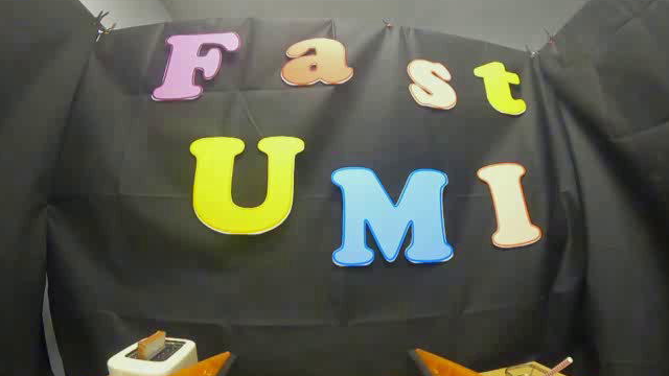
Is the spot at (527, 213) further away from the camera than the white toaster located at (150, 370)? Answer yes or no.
yes

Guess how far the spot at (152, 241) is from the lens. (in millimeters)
808 mm.

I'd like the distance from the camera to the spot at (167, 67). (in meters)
It's 0.97 m away.

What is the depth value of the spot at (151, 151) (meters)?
I'd estimate 0.88 m.

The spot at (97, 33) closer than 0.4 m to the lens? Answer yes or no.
no

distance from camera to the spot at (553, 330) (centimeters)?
Around 83 cm.

